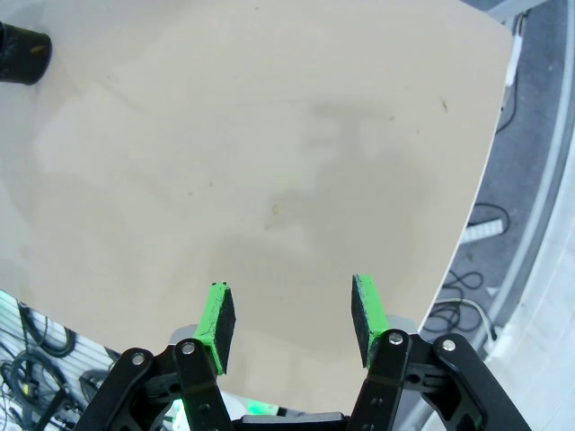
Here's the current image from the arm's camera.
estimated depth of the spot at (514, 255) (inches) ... 50
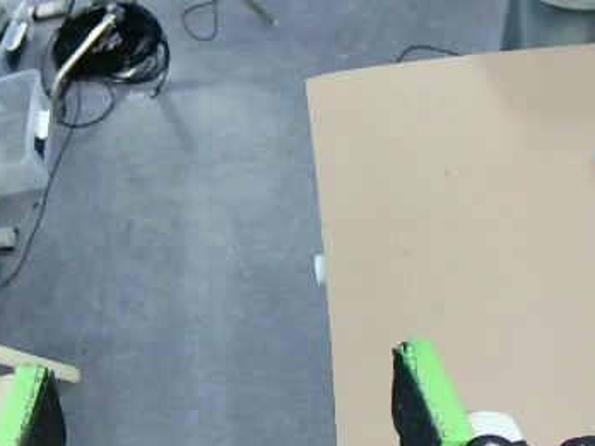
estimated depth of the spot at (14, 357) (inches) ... 50
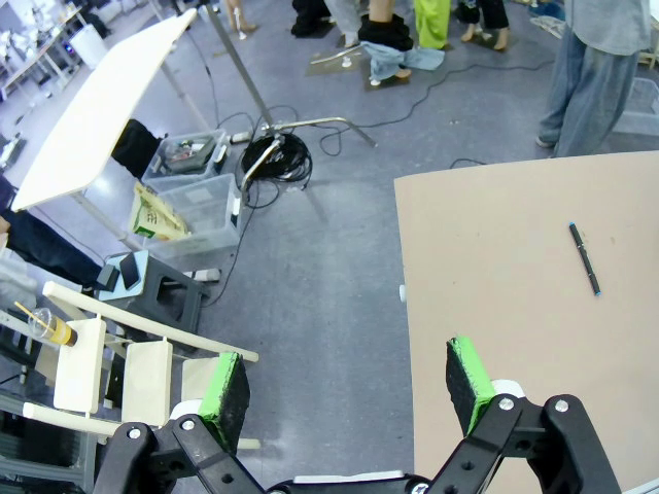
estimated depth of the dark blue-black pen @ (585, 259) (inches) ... 20
